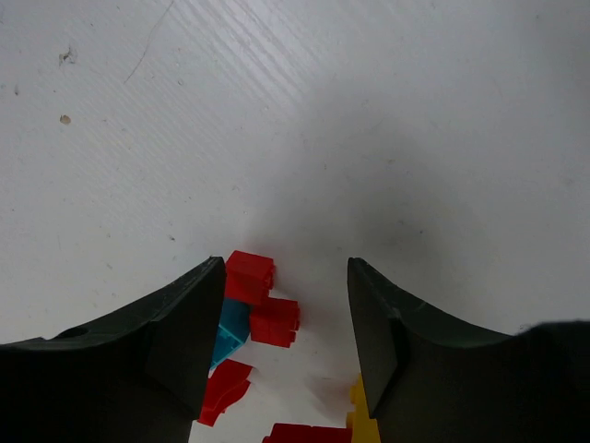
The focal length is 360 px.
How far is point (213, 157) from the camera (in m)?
0.150
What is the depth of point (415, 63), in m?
0.117
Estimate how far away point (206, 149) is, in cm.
14.9
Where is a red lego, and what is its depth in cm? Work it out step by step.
Position in the image: (251, 272)
Endpoints: (243, 301), (254, 255)
Size in pixels = √((254 - 243)² + (301 - 255)²) = 47 px
Physical size ≈ 2.1 cm
Depth = focal length × physical size / size in pixels = 360 × 2.1 / 47 = 16.1 cm
